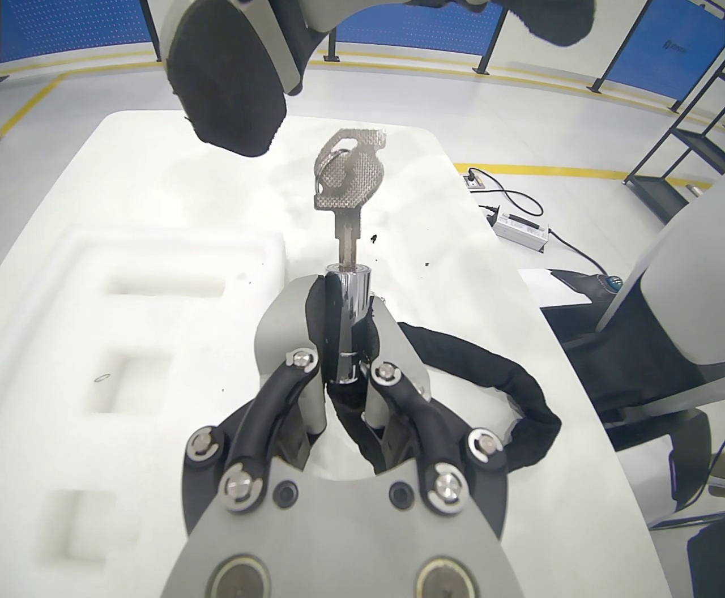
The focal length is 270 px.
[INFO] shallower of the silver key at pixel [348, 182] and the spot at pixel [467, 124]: The silver key at pixel [348, 182]
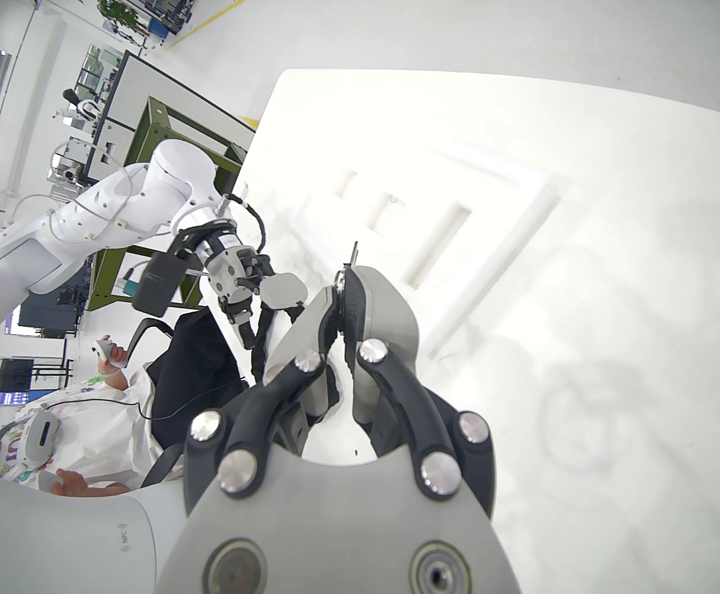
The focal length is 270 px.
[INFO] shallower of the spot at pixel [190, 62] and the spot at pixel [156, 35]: The spot at pixel [190, 62]
